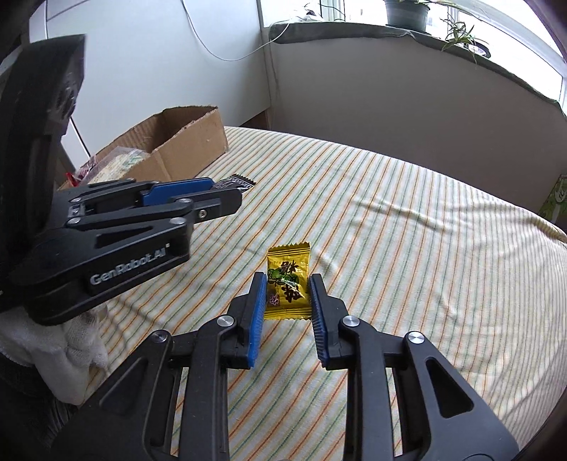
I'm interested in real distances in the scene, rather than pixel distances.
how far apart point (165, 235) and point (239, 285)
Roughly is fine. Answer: Around 0.09 metres.
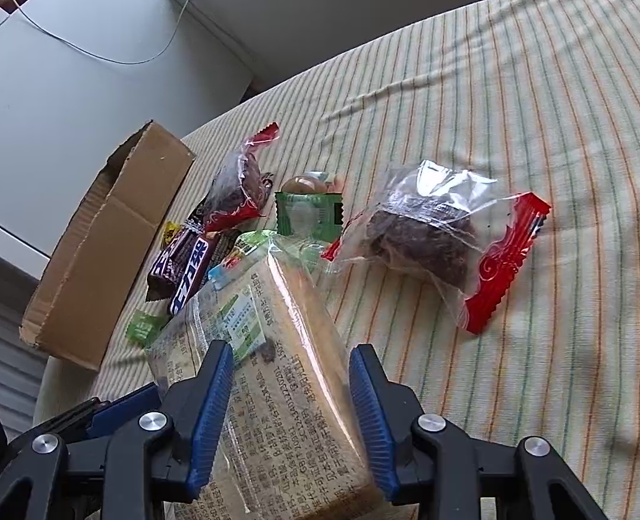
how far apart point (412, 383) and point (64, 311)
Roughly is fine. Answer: Around 0.27 metres.
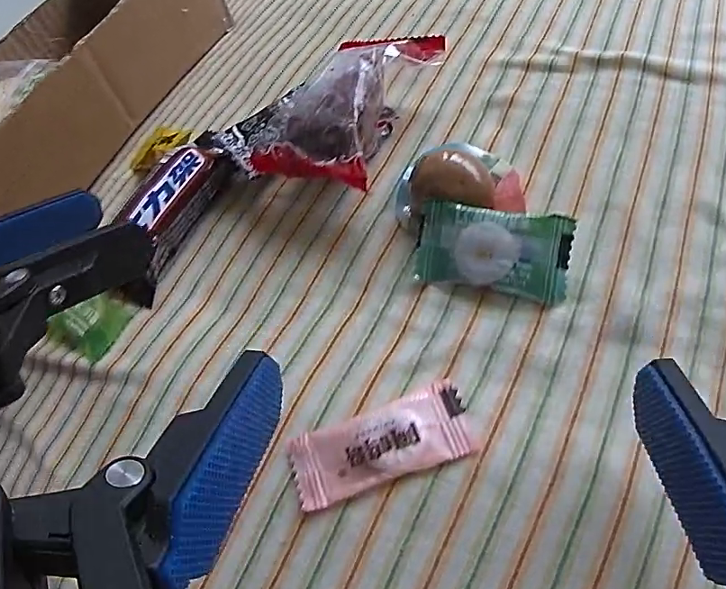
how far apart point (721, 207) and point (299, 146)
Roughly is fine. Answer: Around 0.14 metres.
